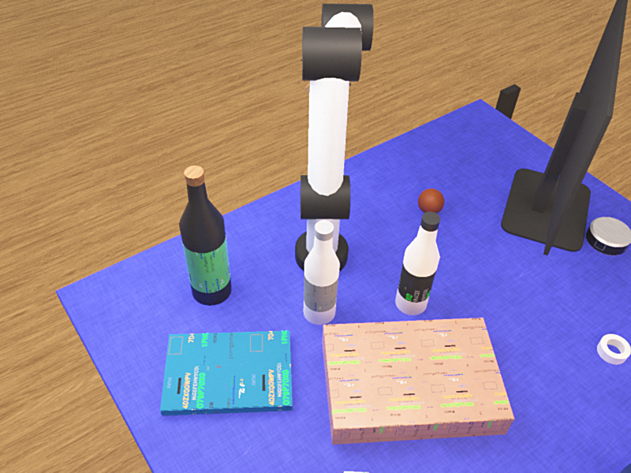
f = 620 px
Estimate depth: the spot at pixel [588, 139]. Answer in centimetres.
102.3
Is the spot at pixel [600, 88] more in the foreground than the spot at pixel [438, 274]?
yes
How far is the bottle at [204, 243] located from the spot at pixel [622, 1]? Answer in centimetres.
88.4
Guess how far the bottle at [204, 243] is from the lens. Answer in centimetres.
104.3
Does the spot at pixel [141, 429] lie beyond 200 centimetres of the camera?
no
